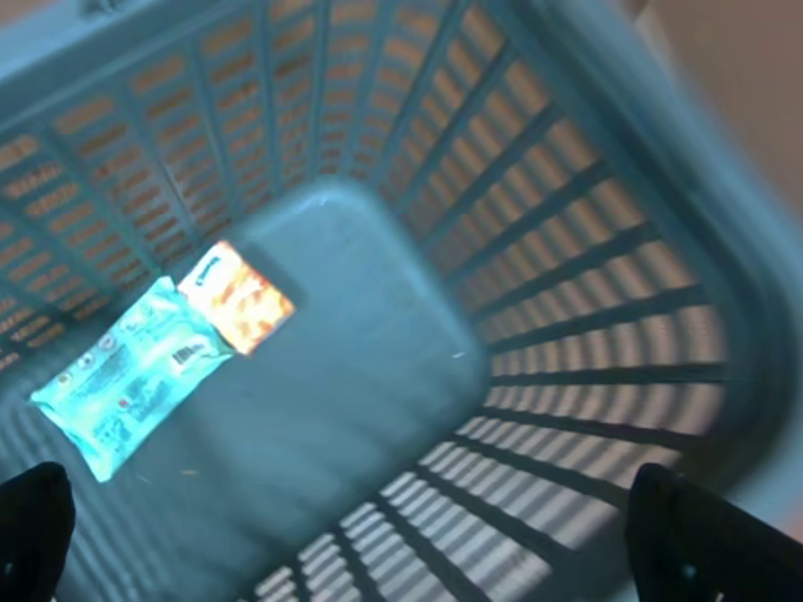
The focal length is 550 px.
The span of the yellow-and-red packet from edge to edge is 0.049 metres.
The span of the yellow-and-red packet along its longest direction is 0.075 metres.
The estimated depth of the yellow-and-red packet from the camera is 0.403 metres.
